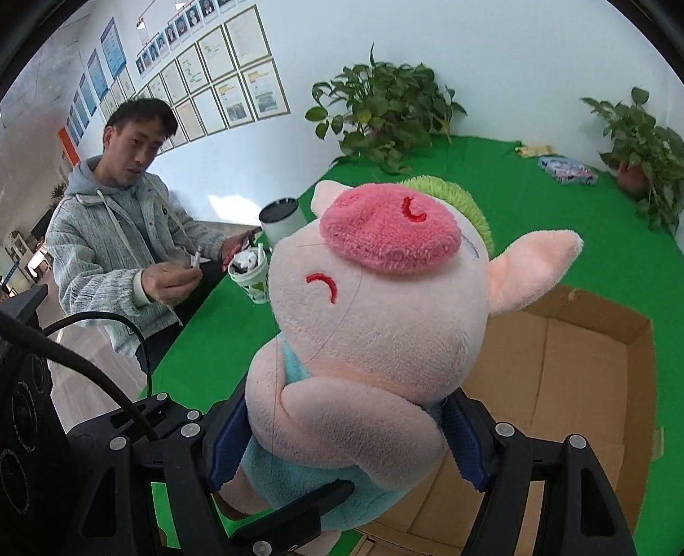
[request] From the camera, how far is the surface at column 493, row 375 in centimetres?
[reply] 36.3
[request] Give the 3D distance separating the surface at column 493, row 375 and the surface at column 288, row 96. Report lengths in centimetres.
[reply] 141.1
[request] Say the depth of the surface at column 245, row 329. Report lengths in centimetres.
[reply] 54.7
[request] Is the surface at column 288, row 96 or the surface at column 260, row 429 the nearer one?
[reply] surface at column 260, row 429
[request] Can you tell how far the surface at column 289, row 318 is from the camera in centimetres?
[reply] 8.1
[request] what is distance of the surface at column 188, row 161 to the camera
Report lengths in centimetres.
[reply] 187.0
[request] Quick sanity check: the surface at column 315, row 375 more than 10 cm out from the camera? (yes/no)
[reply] no
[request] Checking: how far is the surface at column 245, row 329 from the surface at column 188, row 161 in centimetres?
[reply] 200.8
